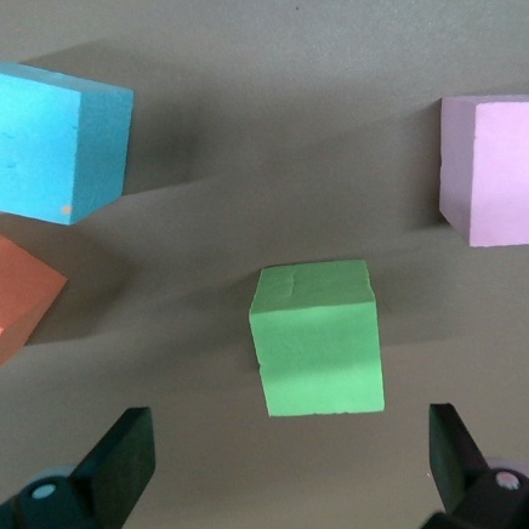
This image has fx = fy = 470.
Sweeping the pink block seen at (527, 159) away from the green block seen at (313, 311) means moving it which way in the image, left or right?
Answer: right
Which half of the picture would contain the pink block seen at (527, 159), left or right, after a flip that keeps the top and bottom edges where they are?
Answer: left
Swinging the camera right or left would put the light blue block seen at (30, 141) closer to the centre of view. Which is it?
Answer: left
